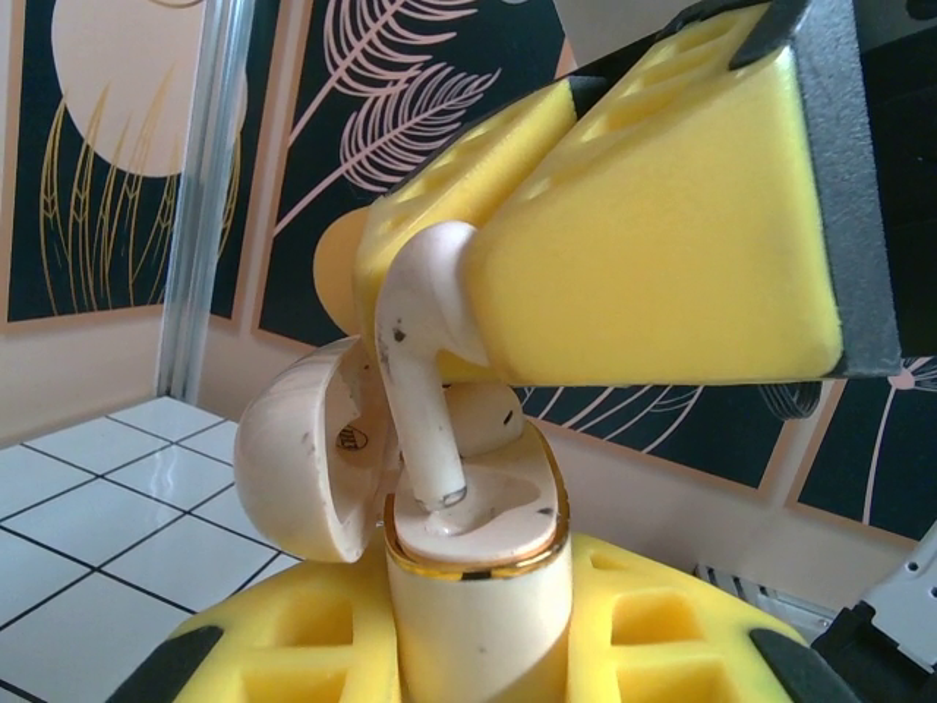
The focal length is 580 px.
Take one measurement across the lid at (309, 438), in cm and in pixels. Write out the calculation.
Real span ~ 2.4 cm
Endpoints: (291, 366), (342, 562)
Apparent span = sqrt((342 - 291)**2 + (562 - 366)**2) = 203 px
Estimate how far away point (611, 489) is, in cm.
70.1
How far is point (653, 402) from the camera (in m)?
0.67
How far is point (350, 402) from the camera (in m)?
0.08
